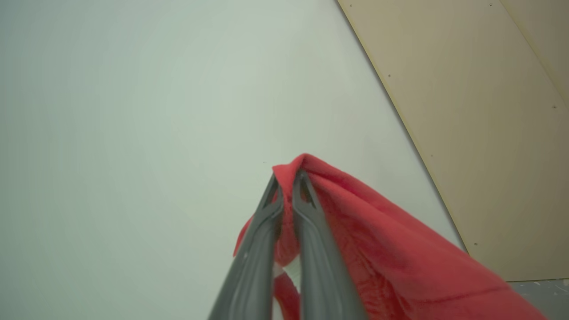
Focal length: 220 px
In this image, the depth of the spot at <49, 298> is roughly 0.30 metres.
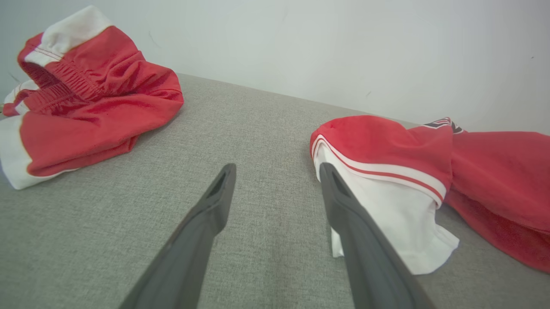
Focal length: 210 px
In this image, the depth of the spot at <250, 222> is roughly 0.18 metres.
